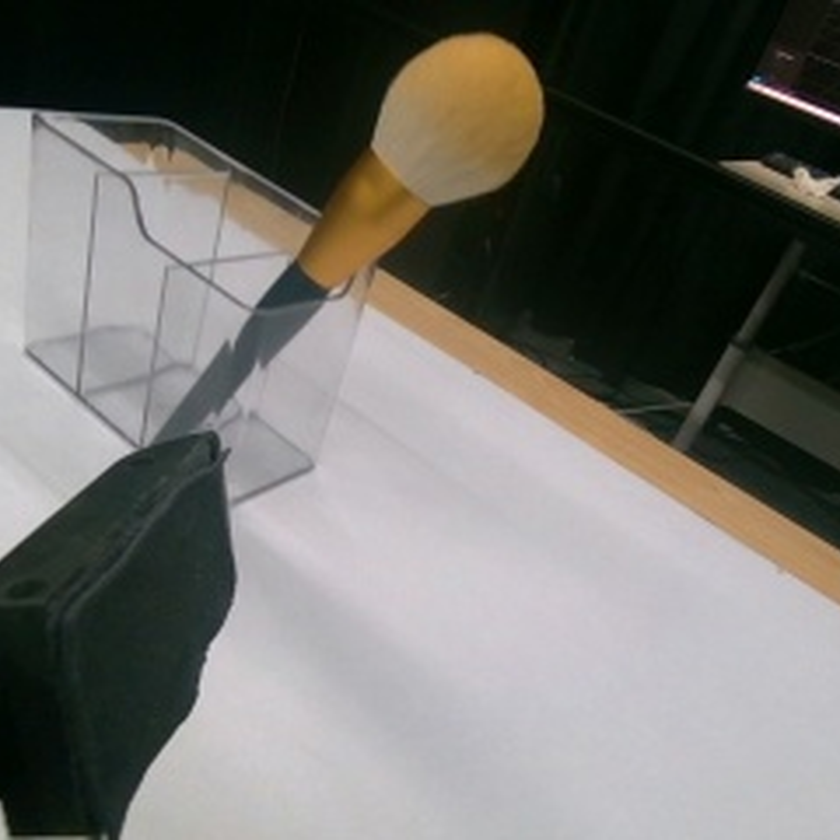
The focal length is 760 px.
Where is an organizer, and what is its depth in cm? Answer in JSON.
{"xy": [145, 327], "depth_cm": 27.4}
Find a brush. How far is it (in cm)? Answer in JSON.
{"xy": [456, 127], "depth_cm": 23.0}
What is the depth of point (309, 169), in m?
1.633
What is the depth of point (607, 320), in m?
2.205
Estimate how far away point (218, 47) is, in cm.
144.3
